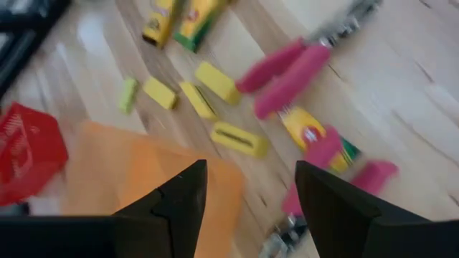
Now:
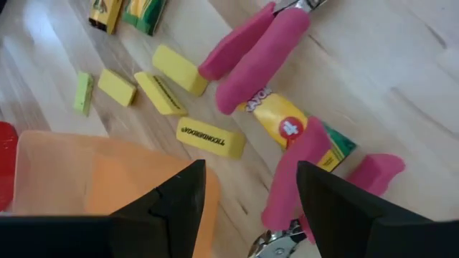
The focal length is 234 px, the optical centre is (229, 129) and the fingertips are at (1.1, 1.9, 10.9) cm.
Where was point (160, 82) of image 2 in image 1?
[200, 91]
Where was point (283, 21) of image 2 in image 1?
[310, 55]
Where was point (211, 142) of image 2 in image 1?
[241, 143]
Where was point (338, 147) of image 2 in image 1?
[348, 153]
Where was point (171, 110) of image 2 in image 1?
[209, 115]
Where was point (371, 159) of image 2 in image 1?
[372, 164]
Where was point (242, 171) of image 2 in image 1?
[265, 169]
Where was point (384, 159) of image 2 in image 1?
[382, 165]
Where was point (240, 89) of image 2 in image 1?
[271, 101]
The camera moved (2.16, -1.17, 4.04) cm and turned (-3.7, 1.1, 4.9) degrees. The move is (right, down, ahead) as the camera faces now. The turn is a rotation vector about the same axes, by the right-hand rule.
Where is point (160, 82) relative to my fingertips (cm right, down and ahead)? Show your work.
Same point in image 1: (200, 91)
Lens distortion: small
Without the rotation = (200, 91) rotated by (3.7, -1.1, -4.9) degrees = (191, 78)
Shift in x = 191 - 160 = 31 px
Pixels from centre = 191 - 229 = -38 px
Depth = (focal length * move right - pixels from centre * move ahead) / shift = (234 * 2.16 - (-38) * 4.04) / 31 = (505.44 - (-153.52)) / 31 = 658.96 / 31 = 21.3 cm
Right of the camera: about -6.4 cm
Down from the camera: about -4.4 cm
From the fingertips = (right, down, depth) - fingertips = (-6.4, -4.4, 21.3) - (1.1, 1.9, 10.9) = (-7.5, -6.3, 10.4) cm
Is that point where the fingertips would close? no
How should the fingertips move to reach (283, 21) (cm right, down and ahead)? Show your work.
Same point in image 1: (310, 55)
Lens distortion: small
Without the rotation = (310, 55) rotated by (3.7, -1.1, -4.9) degrees = (300, 32)
Shift in x = 300 - 283 = 17 px
Pixels from centre = 300 - 229 = 71 px
Depth = (focal length * move right - pixels from centre * move ahead) / shift = (234 * 2.16 - 71 * 4.04) / 17 = (505.44 - 286.84) / 17 = 218.6 / 17 = 12.9 cm
Right of the camera = (x - centre x) * depth / focal length = (283 - 229) * 12.9 / 234 = 3.0 cm
Down from the camera = (y - centre y) * depth / focal length = (21 - 129) * 12.9 / 234 = -6.0 cm
From the fingertips = (right, down, depth) - fingertips = (3.0, -6.0, 12.9) - (1.1, 1.9, 10.9) = (1.9, -7.9, 2.0) cm
Is that point where the fingertips would close? no
